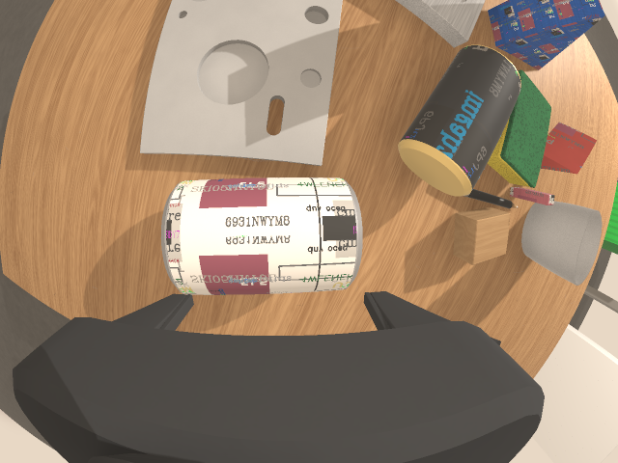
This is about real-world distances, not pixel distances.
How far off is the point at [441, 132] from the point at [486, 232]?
116 mm
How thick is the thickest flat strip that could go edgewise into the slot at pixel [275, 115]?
11 mm
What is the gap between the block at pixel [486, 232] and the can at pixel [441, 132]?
36 mm
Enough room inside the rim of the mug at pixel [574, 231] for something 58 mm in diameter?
Yes
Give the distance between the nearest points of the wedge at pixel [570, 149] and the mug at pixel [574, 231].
39 mm
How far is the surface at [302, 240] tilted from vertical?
79 degrees
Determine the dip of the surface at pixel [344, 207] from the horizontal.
39 degrees
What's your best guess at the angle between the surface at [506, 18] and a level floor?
90 degrees
